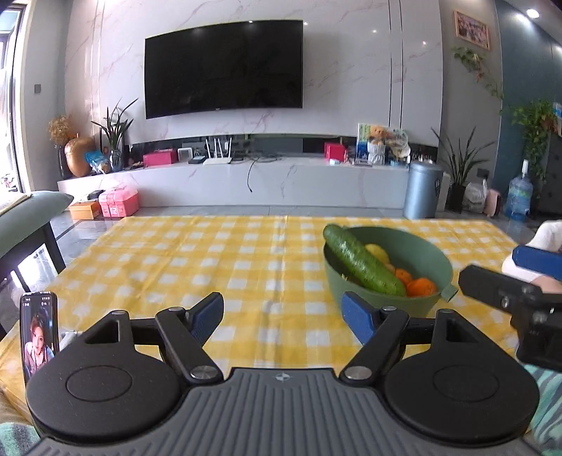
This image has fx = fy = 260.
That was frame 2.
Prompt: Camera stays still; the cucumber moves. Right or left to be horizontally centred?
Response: left

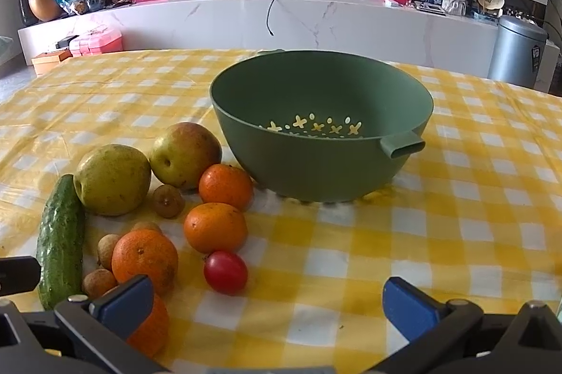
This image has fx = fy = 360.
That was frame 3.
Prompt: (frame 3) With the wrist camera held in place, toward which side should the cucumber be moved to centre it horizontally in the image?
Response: right

